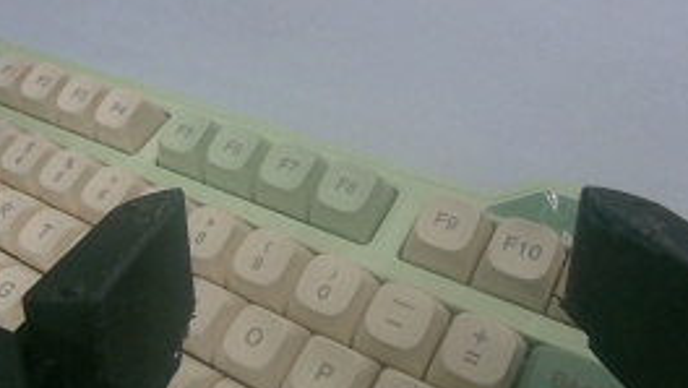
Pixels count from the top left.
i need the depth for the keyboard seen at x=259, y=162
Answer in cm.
16.1
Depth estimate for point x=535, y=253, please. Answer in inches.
5.0
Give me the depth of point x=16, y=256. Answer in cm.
16.2
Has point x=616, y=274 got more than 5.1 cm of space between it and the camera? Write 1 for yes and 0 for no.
1
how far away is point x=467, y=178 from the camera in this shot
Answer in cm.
19.5
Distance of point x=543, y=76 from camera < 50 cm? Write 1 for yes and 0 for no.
1
